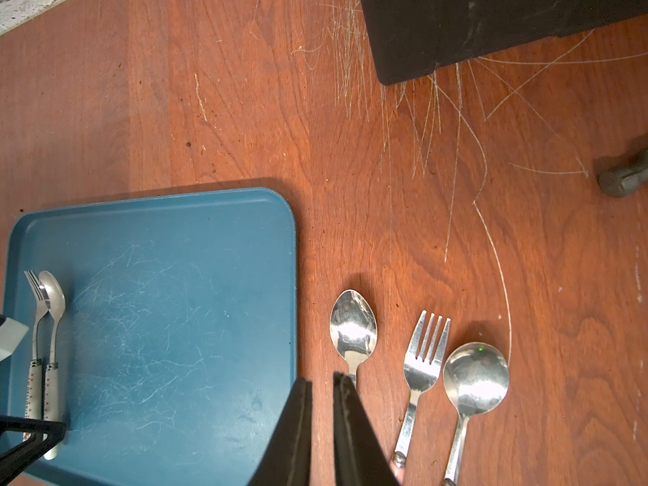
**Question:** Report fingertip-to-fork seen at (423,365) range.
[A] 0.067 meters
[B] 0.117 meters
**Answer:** [B]

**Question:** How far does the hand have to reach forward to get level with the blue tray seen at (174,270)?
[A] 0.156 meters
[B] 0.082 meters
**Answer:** [A]

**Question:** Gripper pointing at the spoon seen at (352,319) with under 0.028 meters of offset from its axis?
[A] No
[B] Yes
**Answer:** [A]

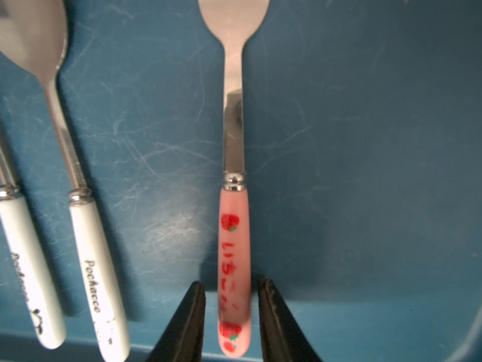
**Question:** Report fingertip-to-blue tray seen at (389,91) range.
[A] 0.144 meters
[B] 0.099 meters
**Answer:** [B]

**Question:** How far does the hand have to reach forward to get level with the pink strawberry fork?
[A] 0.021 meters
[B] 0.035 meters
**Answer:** [A]

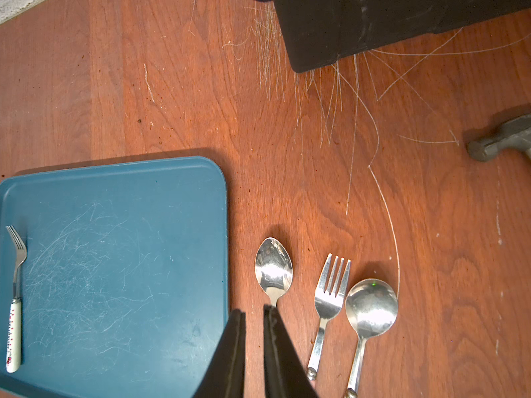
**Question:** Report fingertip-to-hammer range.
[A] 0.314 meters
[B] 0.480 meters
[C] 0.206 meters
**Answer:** [C]

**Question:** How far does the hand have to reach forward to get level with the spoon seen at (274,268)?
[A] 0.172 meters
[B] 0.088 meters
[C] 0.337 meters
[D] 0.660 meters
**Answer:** [B]

